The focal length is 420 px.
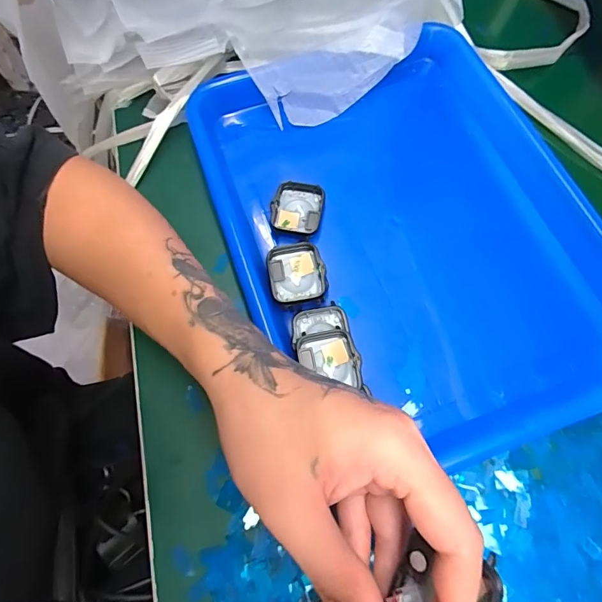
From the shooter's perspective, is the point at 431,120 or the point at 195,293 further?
the point at 431,120

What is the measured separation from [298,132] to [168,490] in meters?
0.329

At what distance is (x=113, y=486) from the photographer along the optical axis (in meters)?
0.399

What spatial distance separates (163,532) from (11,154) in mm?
247

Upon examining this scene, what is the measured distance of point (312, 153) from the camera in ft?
1.393

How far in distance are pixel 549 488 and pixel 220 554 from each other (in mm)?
202

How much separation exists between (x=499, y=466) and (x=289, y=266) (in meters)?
0.186

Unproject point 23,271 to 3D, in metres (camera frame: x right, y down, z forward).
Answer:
(-0.194, -0.021, 0.290)

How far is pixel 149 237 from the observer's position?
0.243 metres

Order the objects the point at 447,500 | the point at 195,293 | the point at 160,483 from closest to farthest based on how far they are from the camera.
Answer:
the point at 447,500 < the point at 195,293 < the point at 160,483

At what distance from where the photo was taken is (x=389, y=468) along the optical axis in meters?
0.161

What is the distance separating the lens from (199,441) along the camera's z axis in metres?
0.276

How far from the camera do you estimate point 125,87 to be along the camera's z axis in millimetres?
351

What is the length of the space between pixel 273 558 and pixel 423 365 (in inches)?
5.92

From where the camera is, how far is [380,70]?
0.335 m

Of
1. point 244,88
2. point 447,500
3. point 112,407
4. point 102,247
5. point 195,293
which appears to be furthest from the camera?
point 112,407

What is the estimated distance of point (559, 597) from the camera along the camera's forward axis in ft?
0.813

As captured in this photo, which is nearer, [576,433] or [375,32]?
[576,433]

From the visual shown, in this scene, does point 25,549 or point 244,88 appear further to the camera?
point 244,88

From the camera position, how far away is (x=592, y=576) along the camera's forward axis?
9.86 inches

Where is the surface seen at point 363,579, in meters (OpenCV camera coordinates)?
(0.024, 0.108, 0.171)

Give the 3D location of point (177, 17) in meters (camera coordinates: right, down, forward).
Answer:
(-0.094, -0.216, 0.303)

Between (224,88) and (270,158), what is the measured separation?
0.111 metres
